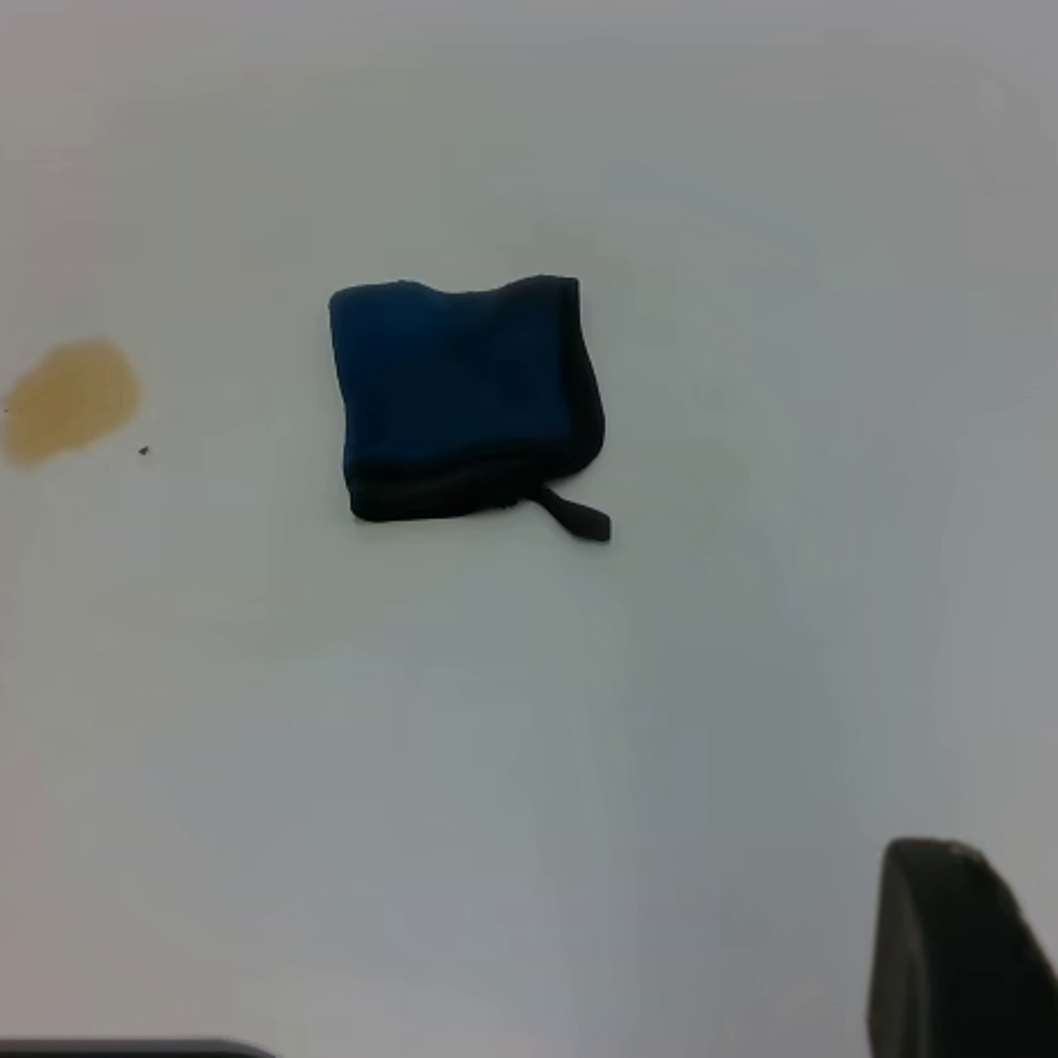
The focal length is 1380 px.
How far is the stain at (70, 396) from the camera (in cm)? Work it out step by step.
Physical size ~ 6.1 cm
Endpoints: (0, 432), (130, 367)
Apparent size = sqrt((130 - 0)**2 + (432 - 367)**2) = 145 px
Depth = focal length * physical size / apparent size = 1380 * 6.1 / 145 = 58.1 cm
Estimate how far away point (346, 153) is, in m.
0.684
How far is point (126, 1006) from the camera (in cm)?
45.8
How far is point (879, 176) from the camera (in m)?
0.654
